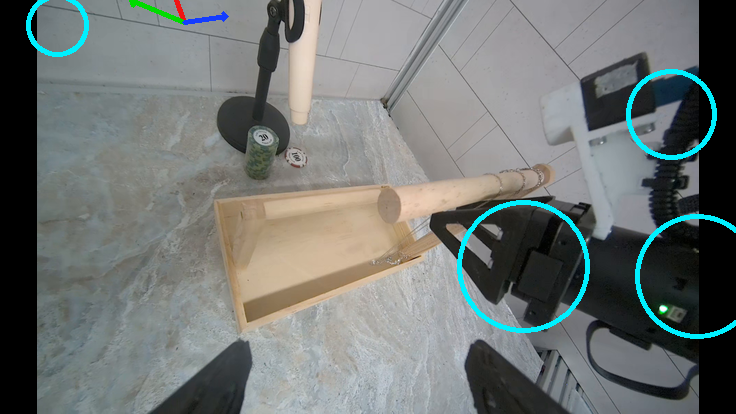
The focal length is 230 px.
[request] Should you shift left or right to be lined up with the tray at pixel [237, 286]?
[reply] left
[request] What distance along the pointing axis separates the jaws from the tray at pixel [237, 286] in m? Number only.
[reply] 0.137
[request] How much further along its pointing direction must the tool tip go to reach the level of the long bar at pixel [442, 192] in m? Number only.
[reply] 0.091
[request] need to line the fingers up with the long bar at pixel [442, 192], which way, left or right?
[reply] right
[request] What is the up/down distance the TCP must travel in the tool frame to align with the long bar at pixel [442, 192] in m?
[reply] up: 0.029
